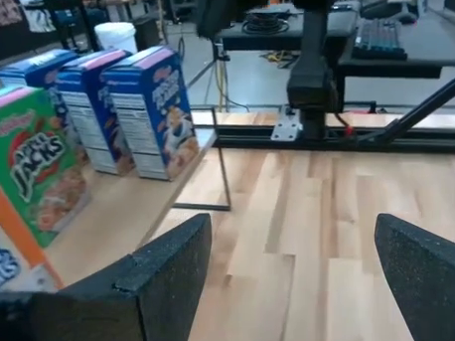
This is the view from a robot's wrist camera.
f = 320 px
To retreat from the green cereal box located at 2,126, should a gripper at the image's centre head left or right in the picture? right
To reach the blue cereal box located at 146,83 from the image centre, should the gripper move away from or towards the image's left edge? towards
